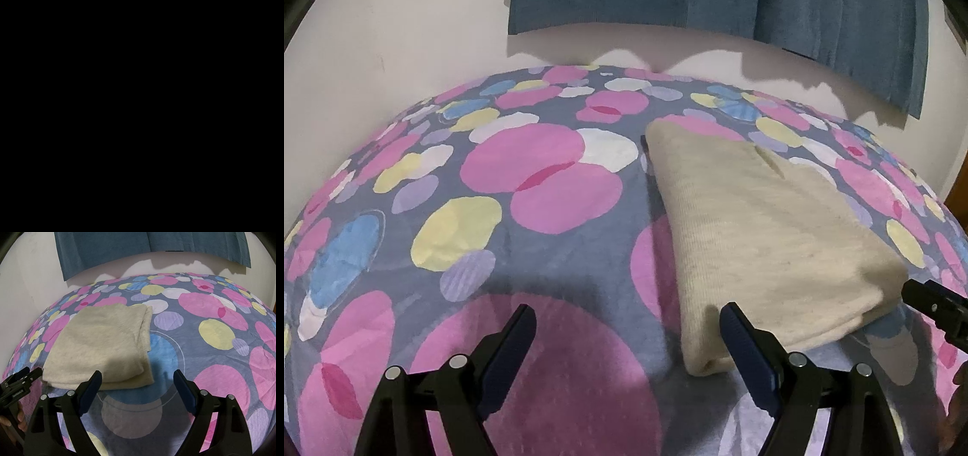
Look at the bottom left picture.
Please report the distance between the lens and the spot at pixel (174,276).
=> 0.481 m
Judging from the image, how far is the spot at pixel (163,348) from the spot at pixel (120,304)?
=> 0.195 m
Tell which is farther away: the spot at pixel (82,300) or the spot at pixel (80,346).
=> the spot at pixel (82,300)
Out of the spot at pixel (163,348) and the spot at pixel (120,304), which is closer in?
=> the spot at pixel (163,348)
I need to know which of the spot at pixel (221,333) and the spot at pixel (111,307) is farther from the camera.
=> the spot at pixel (111,307)
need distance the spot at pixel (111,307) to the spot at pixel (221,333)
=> 0.306 m
